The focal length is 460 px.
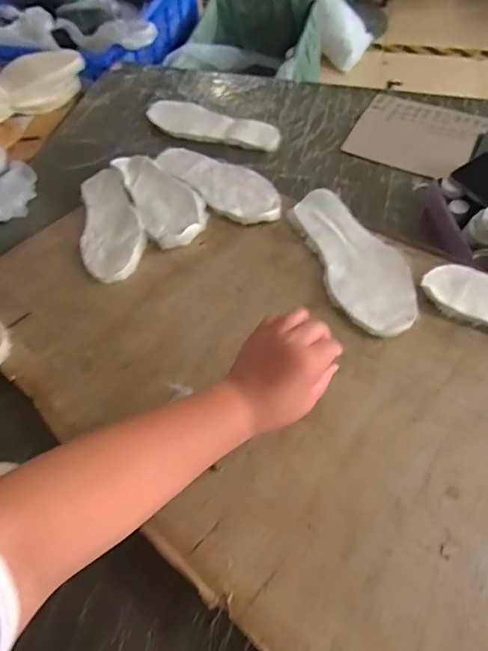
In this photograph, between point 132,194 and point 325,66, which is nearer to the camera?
point 132,194

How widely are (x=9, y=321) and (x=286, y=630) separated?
52.0 cm

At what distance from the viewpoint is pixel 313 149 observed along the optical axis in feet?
2.90

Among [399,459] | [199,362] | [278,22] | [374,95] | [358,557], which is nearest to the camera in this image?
[358,557]

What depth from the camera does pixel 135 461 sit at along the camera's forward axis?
345mm

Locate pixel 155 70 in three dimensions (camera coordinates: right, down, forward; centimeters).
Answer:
(-19.8, -56.8, 103.5)

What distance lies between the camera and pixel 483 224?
61.7cm

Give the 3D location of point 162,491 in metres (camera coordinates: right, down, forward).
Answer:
(-0.063, 0.129, 0.358)

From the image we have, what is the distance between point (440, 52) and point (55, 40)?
2.02 m

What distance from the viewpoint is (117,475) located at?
1.105 feet

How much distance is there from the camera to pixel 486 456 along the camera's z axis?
0.44 metres

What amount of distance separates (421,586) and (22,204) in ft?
2.61

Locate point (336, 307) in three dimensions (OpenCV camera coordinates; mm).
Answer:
(116, -23, 585)

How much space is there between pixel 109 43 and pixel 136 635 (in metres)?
1.18

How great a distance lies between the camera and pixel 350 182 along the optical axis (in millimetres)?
827

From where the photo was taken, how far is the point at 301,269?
2.070ft

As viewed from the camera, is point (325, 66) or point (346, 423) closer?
point (346, 423)

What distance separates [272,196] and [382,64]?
6.675ft

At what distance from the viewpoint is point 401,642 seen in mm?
362

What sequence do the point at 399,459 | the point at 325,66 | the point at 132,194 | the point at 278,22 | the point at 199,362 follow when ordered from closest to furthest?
1. the point at 399,459
2. the point at 199,362
3. the point at 132,194
4. the point at 278,22
5. the point at 325,66

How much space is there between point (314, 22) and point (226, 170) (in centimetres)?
87.6

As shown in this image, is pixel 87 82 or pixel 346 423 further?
pixel 87 82

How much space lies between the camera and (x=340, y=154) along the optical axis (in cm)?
87.5
